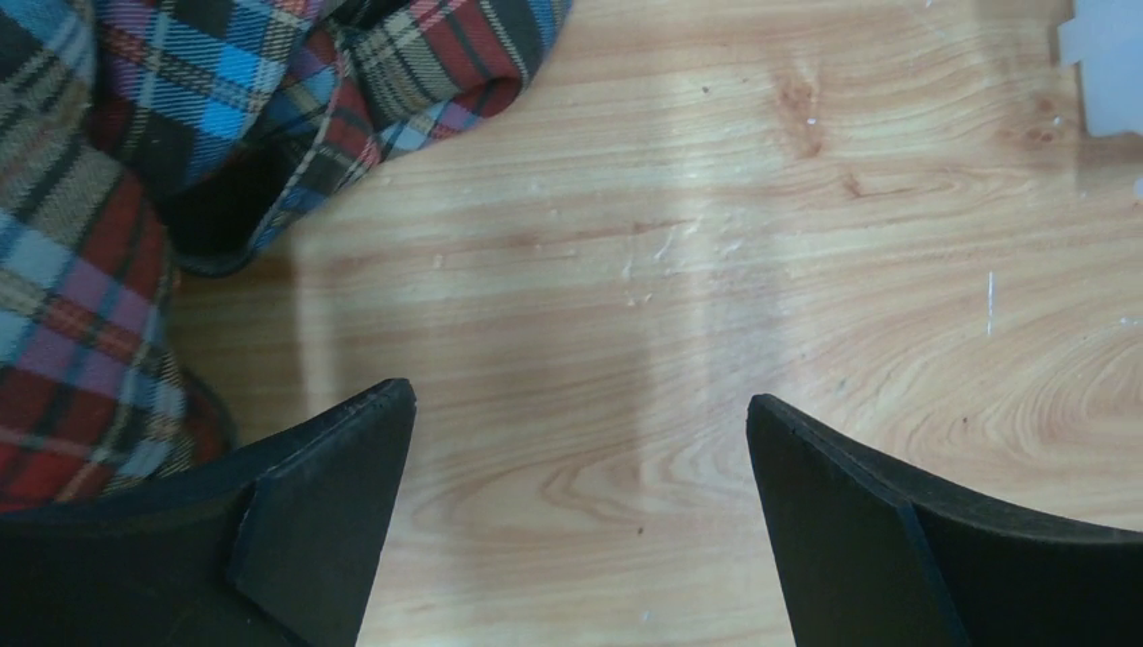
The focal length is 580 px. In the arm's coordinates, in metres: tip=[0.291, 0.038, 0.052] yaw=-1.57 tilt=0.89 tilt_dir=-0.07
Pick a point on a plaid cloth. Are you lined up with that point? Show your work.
Plaid cloth: at (95, 202)
Going straight down, the gripper lands at: (569, 387)
Error right in the image ≈ -0.089 m
Error up in the image ≈ 0.038 m
Image right, in the arm's axes = (cos(yaw), sin(yaw)) = (cos(-1.57), sin(-1.57)) = (0.001, -1.000)
Image up, in the arm's axes = (-sin(yaw), cos(yaw)) = (1.000, 0.001)
Move = error right · image right + error up · image up = -0.089 · (0.001, -1.000) + 0.038 · (1.000, 0.001) = (0.038, 0.089) m
Target = tip + move = (0.291, 0.038) + (0.038, 0.089) = (0.329, 0.127) m
Length of the move = √(0.038² + 0.089²) = 0.097 m
Lined up (within 0.02 m)? 0.097 ≥ 0.02, so no
